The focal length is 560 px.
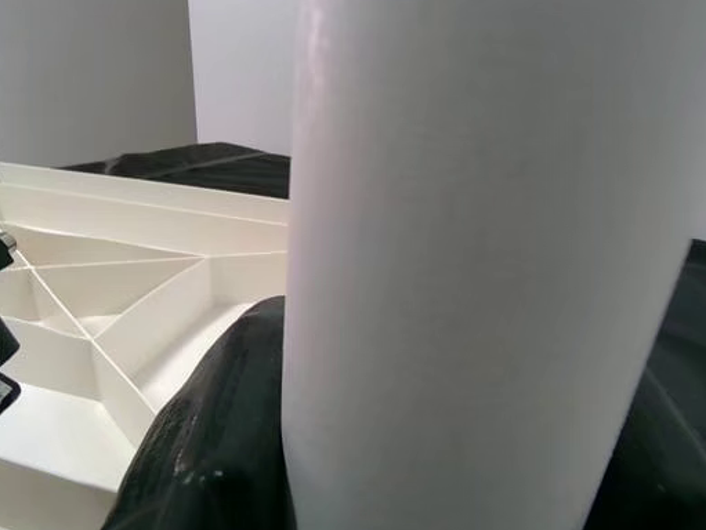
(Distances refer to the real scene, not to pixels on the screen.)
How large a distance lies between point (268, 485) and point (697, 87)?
5.7 centimetres

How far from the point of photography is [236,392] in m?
0.06

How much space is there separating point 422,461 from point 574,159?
3.2cm

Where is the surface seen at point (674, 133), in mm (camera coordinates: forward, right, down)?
(50, 30, -12)

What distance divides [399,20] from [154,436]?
0.165 feet

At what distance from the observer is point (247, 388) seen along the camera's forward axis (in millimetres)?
61

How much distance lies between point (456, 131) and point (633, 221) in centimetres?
1.9

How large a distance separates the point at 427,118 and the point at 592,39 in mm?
15

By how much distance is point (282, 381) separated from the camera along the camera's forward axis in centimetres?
6.1

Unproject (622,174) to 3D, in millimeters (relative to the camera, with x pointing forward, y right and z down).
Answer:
(51, 25, -8)

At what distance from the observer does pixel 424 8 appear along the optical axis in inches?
1.94

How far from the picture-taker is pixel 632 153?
0.165 ft

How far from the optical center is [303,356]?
0.06m

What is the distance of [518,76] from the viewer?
49 millimetres

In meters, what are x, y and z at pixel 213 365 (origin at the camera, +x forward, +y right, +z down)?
(0.067, -0.017, 0.012)

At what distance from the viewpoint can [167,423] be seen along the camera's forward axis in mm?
61

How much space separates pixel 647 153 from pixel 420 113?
0.02 metres

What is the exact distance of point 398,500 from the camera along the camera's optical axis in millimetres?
54
